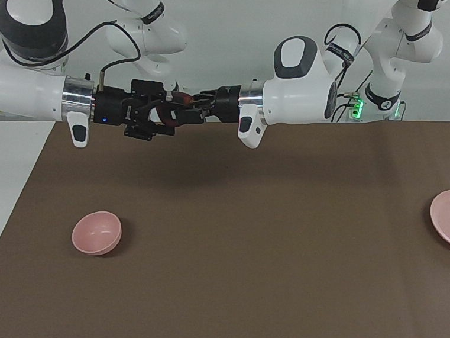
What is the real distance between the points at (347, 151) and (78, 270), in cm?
85.0
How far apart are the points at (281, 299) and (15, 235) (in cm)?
73.1
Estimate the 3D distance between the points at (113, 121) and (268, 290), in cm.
52.3
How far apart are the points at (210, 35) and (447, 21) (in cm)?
107.0
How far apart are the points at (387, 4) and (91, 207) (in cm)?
90.5
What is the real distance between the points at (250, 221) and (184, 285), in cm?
24.4
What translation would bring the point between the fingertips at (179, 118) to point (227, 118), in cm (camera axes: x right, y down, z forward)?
10.7, 0.9, -4.8
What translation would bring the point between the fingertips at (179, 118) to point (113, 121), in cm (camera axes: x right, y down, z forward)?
-11.0, 2.0, -7.2
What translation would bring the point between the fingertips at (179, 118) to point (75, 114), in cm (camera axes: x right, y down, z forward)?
-16.2, 1.4, -11.2
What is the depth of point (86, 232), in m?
0.960
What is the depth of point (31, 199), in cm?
104.3
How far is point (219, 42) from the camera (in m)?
1.690
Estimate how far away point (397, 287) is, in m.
0.906
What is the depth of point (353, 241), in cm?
98.1
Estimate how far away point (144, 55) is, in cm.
115.2
